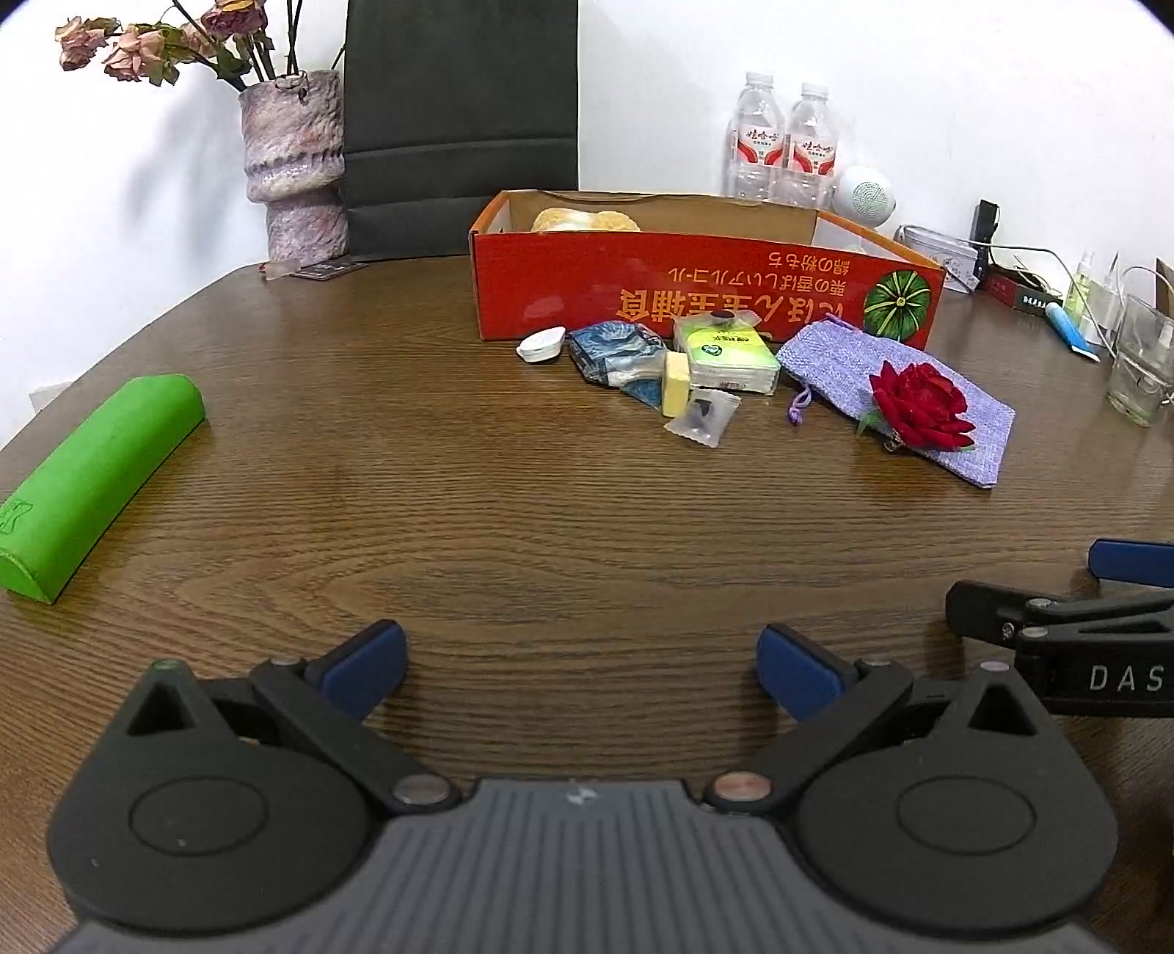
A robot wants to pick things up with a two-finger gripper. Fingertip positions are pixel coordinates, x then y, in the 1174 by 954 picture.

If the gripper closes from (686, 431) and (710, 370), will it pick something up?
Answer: No

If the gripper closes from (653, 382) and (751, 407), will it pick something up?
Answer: Yes

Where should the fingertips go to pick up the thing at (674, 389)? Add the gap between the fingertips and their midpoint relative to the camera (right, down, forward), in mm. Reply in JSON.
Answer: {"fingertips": [[637, 396], [754, 424]], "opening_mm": 59, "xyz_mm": [52, -41, 258]}

